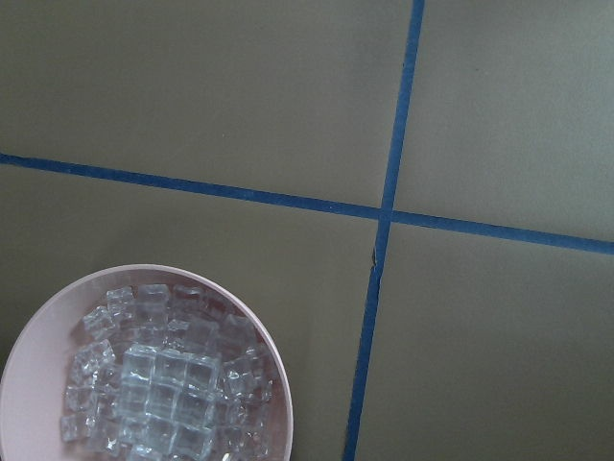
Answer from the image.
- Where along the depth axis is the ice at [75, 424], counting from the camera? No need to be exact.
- 34 centimetres
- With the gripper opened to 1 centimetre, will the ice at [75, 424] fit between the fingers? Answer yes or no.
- no
